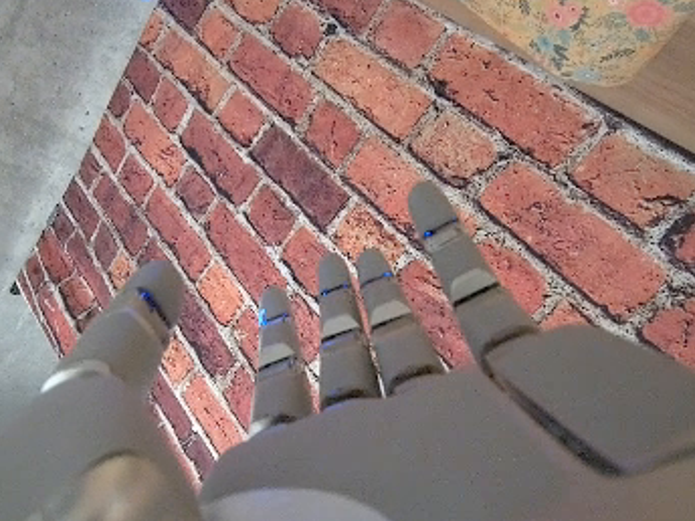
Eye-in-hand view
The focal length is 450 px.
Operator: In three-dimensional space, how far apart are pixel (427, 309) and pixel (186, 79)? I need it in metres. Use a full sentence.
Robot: Between pixel (427, 309) and pixel (186, 79), the distance is 0.536 m.
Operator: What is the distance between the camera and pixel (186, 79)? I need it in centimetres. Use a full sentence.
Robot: From the viewpoint of this photo, pixel (186, 79) is 74.8 cm away.
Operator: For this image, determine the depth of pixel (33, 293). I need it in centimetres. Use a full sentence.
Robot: From where the picture was taken, pixel (33, 293) is about 90.1 cm away.
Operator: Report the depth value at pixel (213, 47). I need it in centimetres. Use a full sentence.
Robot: Pixel (213, 47) sits 73.3 cm from the camera.
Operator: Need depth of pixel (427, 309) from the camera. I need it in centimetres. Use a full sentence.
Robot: Pixel (427, 309) is at a depth of 53.5 cm.
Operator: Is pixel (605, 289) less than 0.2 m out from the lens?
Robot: nope
